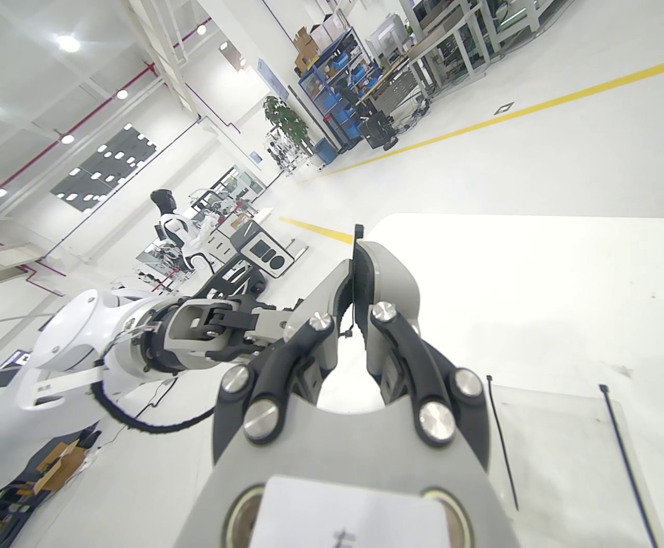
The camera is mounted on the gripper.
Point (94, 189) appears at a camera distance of 5.05 m.
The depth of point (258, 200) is 5.90 m.
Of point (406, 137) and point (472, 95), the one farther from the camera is point (406, 137).
